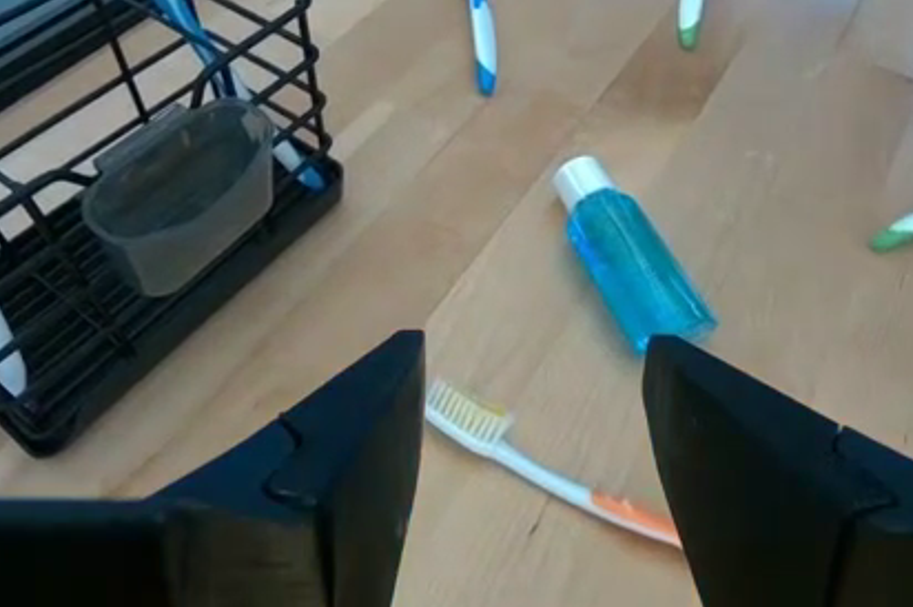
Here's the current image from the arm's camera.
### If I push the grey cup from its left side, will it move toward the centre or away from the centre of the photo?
toward the centre

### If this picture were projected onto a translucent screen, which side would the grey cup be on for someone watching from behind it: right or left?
right

